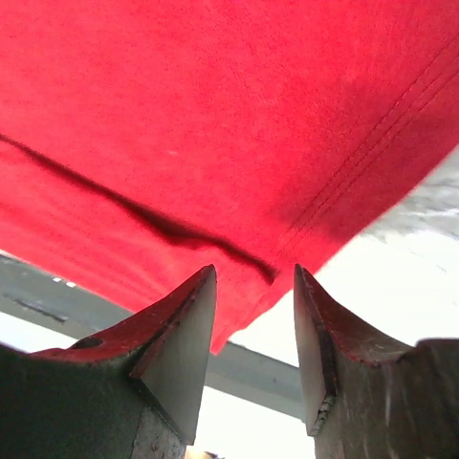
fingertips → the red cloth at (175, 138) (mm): 61
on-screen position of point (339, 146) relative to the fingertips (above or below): above
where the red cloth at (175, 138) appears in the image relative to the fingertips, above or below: above
